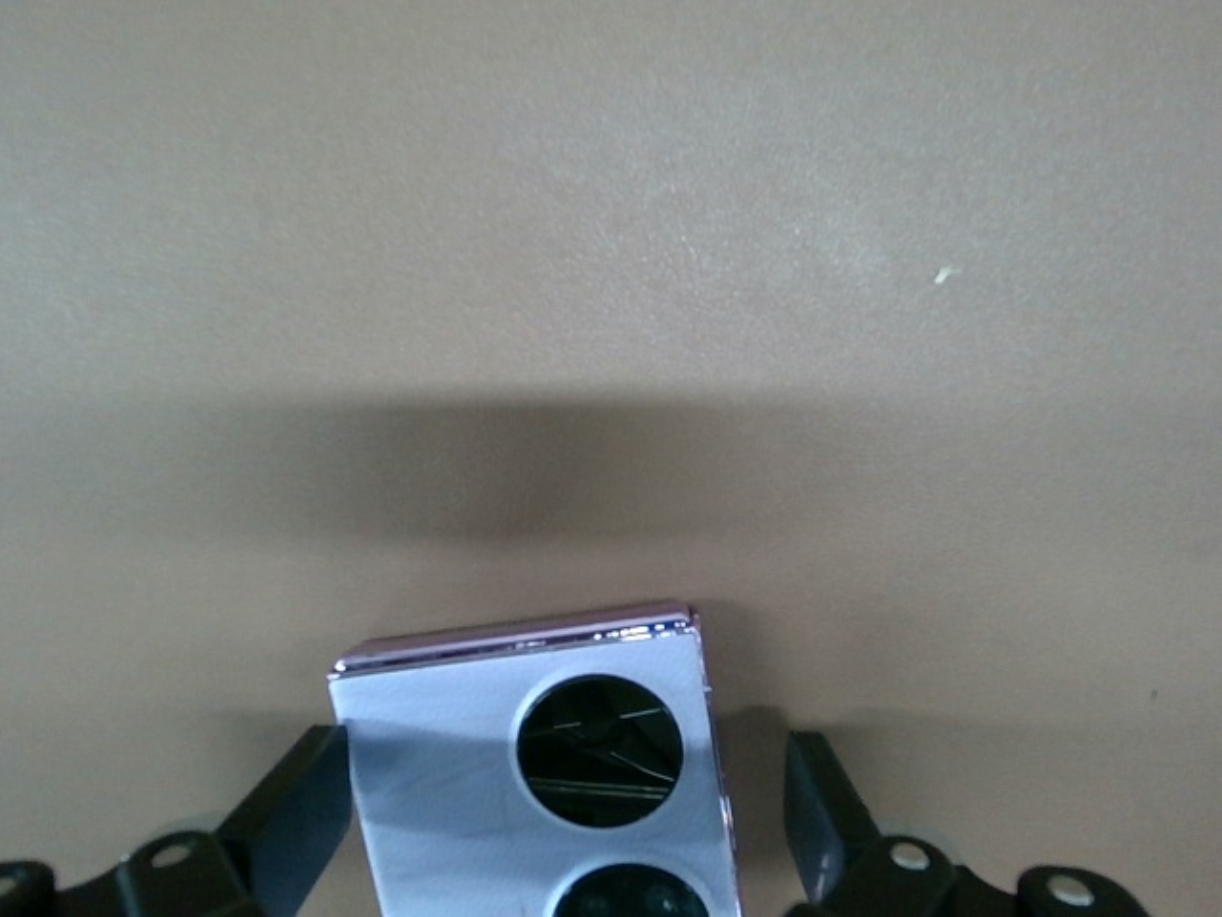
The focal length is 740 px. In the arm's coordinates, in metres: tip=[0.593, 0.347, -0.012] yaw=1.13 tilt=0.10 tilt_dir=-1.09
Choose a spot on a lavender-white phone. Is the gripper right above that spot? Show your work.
Lavender-white phone: at (442, 767)
Going straight down, the gripper lands at: (570, 746)
Gap right in the image: about -0.022 m
Gap up in the image: about 0.009 m (measured in the arm's xy plane; from this camera angle, the point appears below the landing spot)
Image right, in the arm's axes = (cos(yaw), sin(yaw)) = (cos(1.13), sin(1.13)) = (0.427, 0.904)
Image up, in the arm's axes = (-sin(yaw), cos(yaw)) = (-0.904, 0.427)
Move = gap right * image right + gap up * image up = -0.022 * (0.427, 0.904) + 0.009 * (-0.904, 0.427) = (-0.018, -0.016) m
Goal = tip + move = (0.593, 0.347) + (-0.018, -0.016) = (0.575, 0.331) m
Length of the move = sqrt((-0.018)^2 + (-0.016)^2) = 0.024 m
Lined up (within 0.02 m)? 0.024 >= 0.02, so no
